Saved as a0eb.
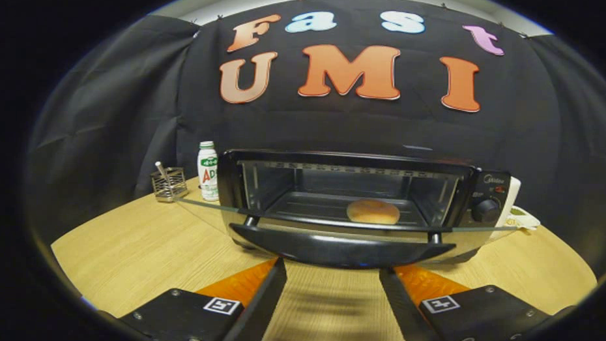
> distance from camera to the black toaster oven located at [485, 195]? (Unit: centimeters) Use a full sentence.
The distance between the camera and the black toaster oven located at [485, 195] comes out to 16.4 centimetres.
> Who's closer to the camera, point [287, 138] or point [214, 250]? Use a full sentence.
Between point [287, 138] and point [214, 250], the lens is nearest to point [214, 250].
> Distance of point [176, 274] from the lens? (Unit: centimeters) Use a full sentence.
Point [176, 274] is at a depth of 23.0 centimetres.
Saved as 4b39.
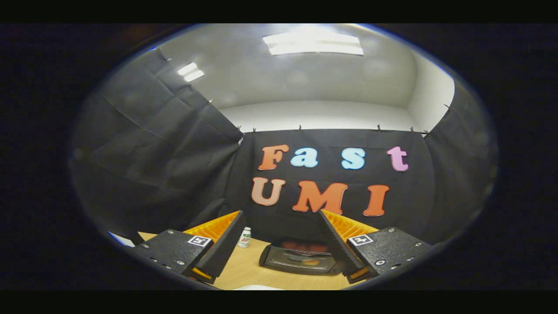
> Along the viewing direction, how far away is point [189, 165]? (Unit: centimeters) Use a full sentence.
Point [189, 165] has a depth from the camera of 90.6 centimetres.
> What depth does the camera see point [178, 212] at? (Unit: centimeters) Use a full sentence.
The camera sees point [178, 212] at a depth of 77.6 centimetres.
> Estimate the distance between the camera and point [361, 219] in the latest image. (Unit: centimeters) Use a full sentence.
In camera coordinates, point [361, 219] in the latest image has a depth of 81.8 centimetres.
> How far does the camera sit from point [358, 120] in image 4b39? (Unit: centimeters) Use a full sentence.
The z-distance from the camera to point [358, 120] in image 4b39 is 196.7 centimetres.
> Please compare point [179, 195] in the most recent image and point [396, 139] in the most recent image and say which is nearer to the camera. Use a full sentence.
In the depth comparison of point [179, 195] in the most recent image and point [396, 139] in the most recent image, the closer one is point [179, 195] in the most recent image.
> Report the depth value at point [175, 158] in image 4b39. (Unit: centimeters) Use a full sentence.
The distance between the lens and point [175, 158] in image 4b39 is 78.3 centimetres.
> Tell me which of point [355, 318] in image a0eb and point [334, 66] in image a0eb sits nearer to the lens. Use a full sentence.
Point [355, 318] in image a0eb and point [334, 66] in image a0eb differ in depth, and the closer of them is point [355, 318] in image a0eb.
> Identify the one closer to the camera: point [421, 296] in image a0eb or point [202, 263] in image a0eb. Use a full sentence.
Between point [421, 296] in image a0eb and point [202, 263] in image a0eb, the one more in the foreground is point [421, 296] in image a0eb.
